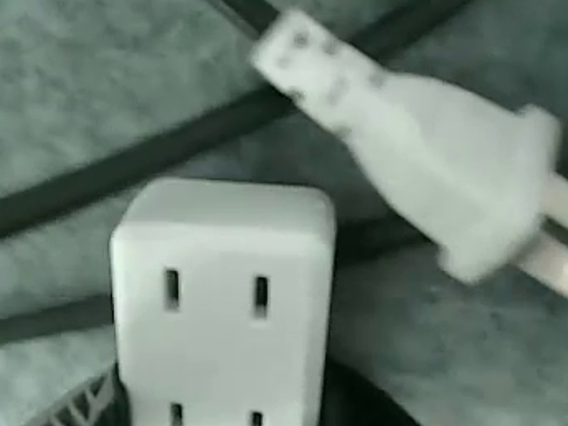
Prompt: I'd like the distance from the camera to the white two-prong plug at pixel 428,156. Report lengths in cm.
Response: about 8.4 centimeters

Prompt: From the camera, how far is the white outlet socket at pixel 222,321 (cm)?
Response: about 9.6 centimeters

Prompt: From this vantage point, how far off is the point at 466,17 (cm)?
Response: about 10.0 centimeters

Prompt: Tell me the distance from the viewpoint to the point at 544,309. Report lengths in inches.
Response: about 4.2 inches

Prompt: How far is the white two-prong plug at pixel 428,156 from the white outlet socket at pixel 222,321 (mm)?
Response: about 33 millimeters

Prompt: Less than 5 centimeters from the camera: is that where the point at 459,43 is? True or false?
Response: false

